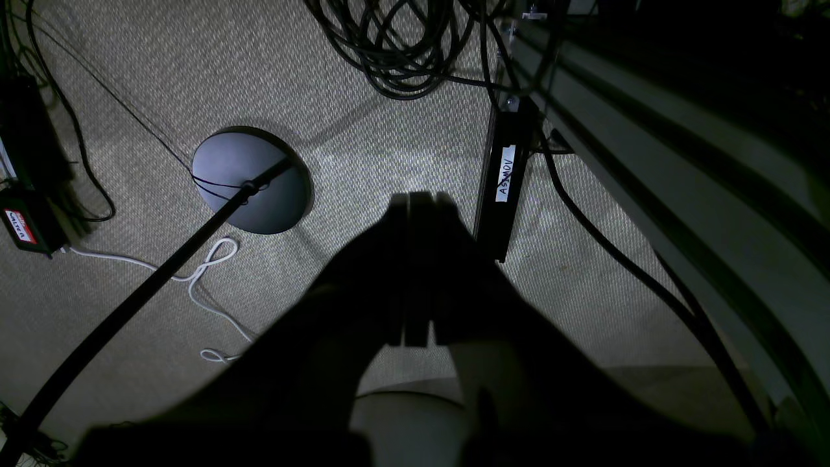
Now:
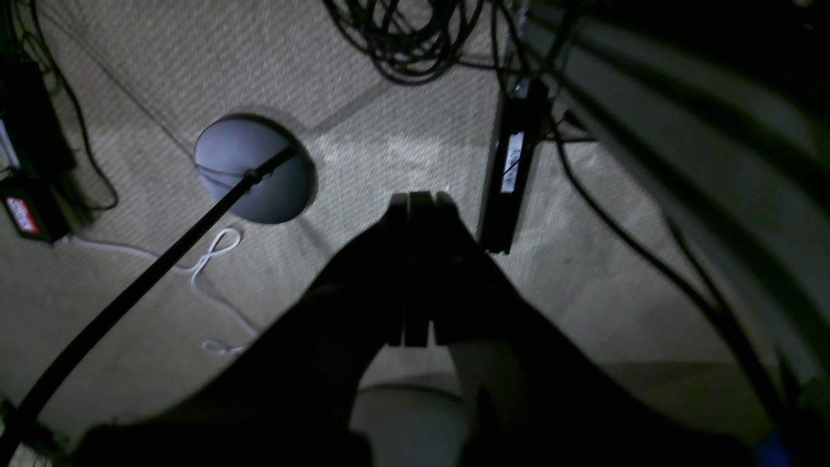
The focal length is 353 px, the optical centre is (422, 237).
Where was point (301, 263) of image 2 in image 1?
[297, 272]
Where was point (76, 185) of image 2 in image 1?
[73, 196]
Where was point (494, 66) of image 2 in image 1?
[485, 81]
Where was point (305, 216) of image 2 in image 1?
[301, 226]
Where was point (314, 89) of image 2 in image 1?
[309, 102]
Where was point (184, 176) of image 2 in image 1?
[181, 188]
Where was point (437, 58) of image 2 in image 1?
[430, 73]
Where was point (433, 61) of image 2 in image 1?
[426, 76]
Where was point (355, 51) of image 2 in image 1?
[349, 67]
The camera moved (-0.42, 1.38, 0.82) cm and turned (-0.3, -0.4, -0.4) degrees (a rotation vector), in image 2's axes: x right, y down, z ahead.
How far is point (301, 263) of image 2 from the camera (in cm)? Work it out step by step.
Same point in image 1: (297, 272)
Lens distortion: small
Without the rotation = (297, 272) rotated by (0.3, 0.4, 0.4) degrees = (300, 269)
Disparity in y = 269 − 263 = 6 px, too small to triangulate
Depth ≈ 74.4 cm
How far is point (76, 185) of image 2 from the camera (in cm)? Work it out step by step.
Same point in image 1: (73, 196)
Lens distortion: small
Without the rotation = (73, 196) rotated by (0.3, 0.4, 0.4) degrees = (78, 192)
Disparity in y = 192 − 185 = 7 px, too small to triangulate
Depth ≈ 67.5 cm
